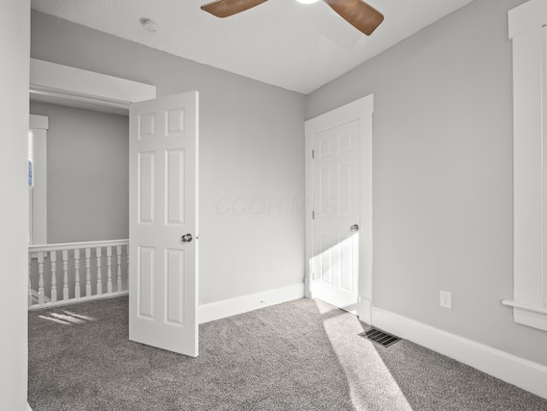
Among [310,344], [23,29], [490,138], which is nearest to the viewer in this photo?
[23,29]

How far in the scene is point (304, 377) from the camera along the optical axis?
1.94 m

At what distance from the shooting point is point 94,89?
238cm

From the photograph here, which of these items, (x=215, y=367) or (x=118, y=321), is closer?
(x=215, y=367)

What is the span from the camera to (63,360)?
2175 millimetres

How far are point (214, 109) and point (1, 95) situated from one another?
1997 mm

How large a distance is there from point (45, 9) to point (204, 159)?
5.17 ft

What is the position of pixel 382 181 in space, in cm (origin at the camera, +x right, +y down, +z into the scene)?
(101, -22, 272)

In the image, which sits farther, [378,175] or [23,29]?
[378,175]

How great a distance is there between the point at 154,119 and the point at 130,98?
0.34 meters

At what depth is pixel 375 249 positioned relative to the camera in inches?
110

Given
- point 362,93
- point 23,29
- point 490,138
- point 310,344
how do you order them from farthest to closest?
point 362,93, point 310,344, point 490,138, point 23,29

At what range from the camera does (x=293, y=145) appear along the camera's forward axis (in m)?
3.60

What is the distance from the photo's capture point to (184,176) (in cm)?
232

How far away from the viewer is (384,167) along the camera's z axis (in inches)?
107

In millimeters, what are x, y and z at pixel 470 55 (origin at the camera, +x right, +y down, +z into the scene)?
(1389, -1056, 2068)

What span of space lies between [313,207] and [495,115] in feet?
6.49

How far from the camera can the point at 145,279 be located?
247cm

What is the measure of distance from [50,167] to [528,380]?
542 cm

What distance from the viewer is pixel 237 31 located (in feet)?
7.88

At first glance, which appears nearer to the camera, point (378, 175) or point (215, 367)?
point (215, 367)

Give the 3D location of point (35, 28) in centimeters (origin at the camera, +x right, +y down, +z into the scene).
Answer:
(-175, -130, 219)

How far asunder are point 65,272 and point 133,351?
6.10 ft
